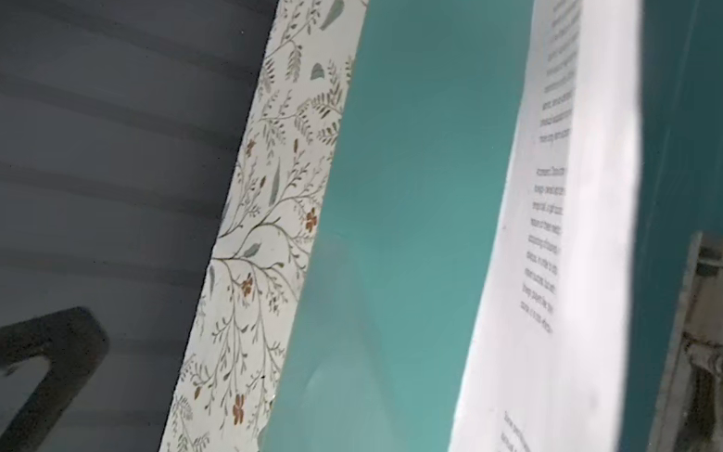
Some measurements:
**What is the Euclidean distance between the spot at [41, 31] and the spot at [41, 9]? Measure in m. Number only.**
0.014

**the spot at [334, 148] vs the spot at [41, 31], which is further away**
spot at [41, 31]

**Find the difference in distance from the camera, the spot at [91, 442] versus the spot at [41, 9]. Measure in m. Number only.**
0.080

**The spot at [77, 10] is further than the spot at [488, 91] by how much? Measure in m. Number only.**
0.255

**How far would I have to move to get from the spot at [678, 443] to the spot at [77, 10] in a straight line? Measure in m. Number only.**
0.505

